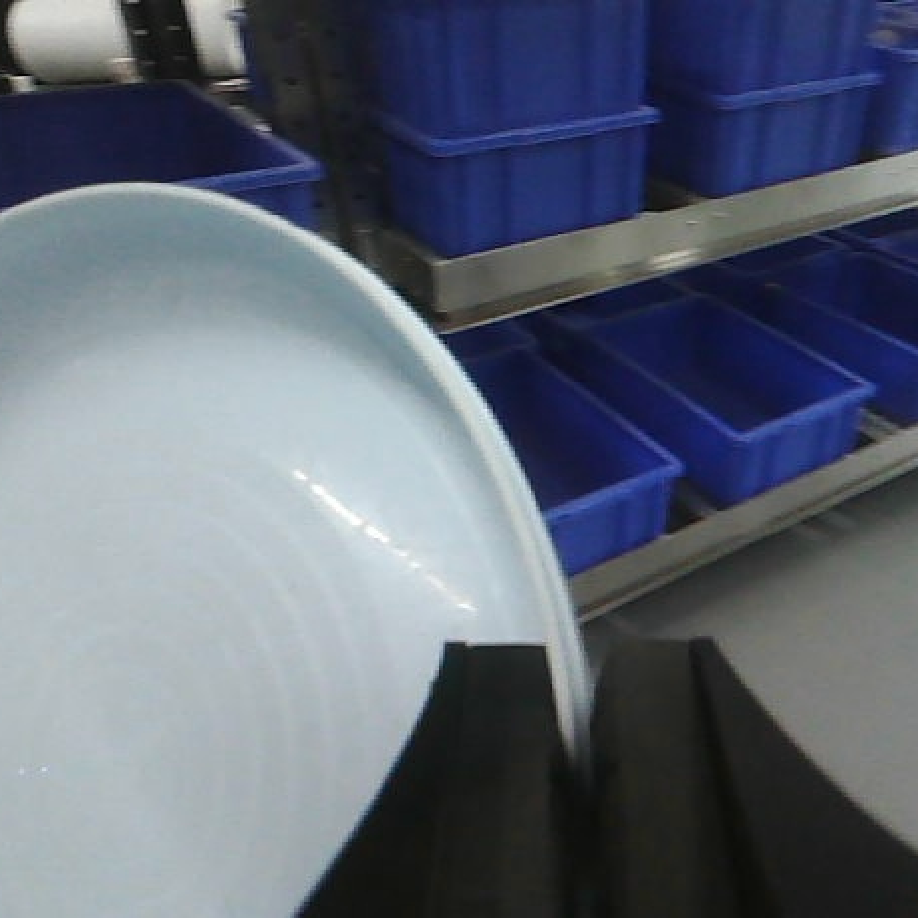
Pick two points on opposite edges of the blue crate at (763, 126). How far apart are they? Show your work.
Physical span ≈ 15.0 cm
Opposite edges: (762, 92), (767, 183)
Apparent span = sqrt((767 - 762)^2 + (183 - 92)^2) = 91 px
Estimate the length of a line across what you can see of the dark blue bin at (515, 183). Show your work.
Physical span ≈ 36.3 cm
Opposite edges: (390, 188), (643, 178)
Apparent span = sqrt((643 - 390)^2 + (188 - 178)^2) = 253 px
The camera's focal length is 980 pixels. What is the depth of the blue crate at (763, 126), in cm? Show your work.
Depth = focal length * physical span / apparent span = 980 * 15.0 / 91 = 161.5 cm
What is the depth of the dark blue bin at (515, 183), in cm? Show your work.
Depth = focal length * physical span / apparent span = 980 * 36.3 / 253 = 140.6 cm
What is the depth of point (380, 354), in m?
0.16
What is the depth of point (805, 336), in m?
2.27
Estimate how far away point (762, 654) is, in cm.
171.2
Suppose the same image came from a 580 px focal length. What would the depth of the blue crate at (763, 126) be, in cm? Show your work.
Depth = focal length * physical span / apparent span = 580 * 15.0 / 91 = 95.6 cm
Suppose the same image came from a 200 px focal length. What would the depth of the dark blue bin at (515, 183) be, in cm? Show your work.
Depth = focal length * physical span / apparent span = 200 * 36.3 / 253 = 28.7 cm
